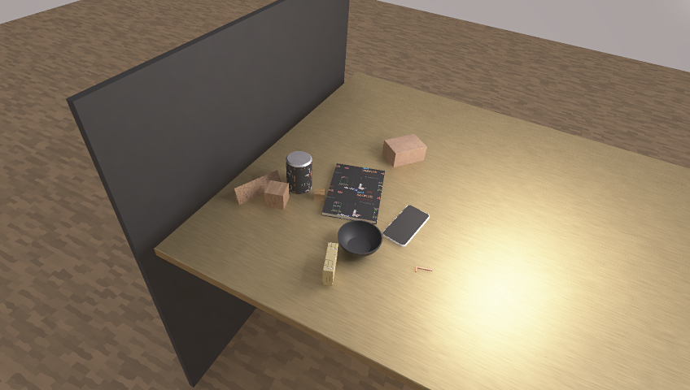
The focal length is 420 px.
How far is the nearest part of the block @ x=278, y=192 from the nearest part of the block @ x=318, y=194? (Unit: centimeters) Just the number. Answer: 7.3
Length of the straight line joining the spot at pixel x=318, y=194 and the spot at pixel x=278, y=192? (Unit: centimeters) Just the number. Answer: 11.8
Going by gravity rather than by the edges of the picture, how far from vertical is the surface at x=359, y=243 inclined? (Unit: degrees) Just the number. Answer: 90
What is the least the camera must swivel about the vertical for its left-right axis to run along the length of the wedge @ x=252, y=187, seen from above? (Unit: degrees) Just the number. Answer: 40
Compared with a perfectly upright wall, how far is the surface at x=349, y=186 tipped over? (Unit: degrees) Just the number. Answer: 90
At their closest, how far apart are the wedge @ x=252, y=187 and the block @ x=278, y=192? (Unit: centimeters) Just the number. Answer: 1.4
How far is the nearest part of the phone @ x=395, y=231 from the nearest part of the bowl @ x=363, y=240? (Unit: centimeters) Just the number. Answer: 3.0
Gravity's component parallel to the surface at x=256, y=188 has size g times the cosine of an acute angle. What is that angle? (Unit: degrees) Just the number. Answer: 22
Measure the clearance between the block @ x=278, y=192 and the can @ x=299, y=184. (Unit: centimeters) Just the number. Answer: 1.7
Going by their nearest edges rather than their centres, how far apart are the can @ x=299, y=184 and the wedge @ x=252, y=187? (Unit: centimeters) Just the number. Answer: 1.6
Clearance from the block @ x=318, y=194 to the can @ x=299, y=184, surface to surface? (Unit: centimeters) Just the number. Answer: 1.8
